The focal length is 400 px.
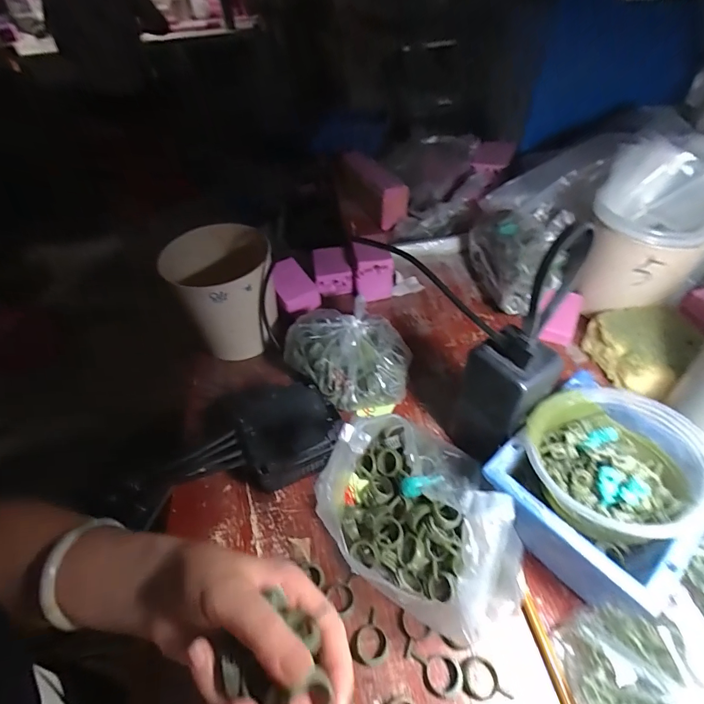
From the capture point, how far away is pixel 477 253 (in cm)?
53.8

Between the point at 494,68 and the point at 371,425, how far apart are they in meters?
0.744

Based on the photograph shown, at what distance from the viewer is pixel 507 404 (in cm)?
29.9

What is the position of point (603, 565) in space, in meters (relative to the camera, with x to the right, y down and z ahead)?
(0.157, 0.134, 0.249)

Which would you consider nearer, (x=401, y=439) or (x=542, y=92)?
(x=401, y=439)

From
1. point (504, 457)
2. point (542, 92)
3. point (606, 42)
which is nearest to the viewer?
point (504, 457)

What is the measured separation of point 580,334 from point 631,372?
0.086 meters

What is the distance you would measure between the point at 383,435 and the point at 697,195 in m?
0.414

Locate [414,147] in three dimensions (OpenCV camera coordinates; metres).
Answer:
(0.109, -0.362, 0.707)

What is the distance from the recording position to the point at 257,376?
45.7cm

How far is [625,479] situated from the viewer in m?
0.275

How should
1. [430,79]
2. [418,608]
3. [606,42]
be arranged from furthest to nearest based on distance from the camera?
[430,79] → [606,42] → [418,608]

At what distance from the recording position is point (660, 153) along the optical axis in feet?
1.389

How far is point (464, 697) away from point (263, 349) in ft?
1.216

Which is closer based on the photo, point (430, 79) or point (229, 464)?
point (229, 464)

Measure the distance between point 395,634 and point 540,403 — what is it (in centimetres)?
20.5

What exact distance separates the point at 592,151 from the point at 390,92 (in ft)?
1.675

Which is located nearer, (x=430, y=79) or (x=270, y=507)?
(x=270, y=507)

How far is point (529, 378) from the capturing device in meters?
0.284

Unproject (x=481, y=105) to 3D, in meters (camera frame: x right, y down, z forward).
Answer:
(0.251, -0.480, 0.779)

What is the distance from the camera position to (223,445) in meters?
0.359

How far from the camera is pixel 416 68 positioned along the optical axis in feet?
2.483

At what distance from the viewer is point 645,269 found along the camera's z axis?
16.34 inches
